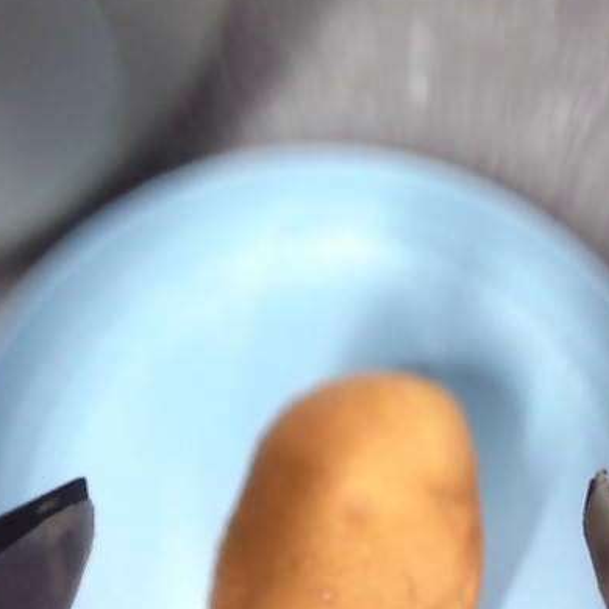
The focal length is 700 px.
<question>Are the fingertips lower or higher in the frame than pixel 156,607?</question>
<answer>In the frame, the fingertips appear higher than pixel 156,607.</answer>
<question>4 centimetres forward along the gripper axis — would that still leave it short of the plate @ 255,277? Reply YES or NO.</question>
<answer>YES</answer>
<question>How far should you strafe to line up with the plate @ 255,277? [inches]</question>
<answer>1.0 inches left, roughly.</answer>
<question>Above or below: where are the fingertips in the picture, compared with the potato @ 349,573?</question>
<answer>In the picture, the fingertips are above the potato @ 349,573.</answer>
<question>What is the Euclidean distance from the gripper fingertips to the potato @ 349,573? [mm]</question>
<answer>Close to 17 millimetres.</answer>
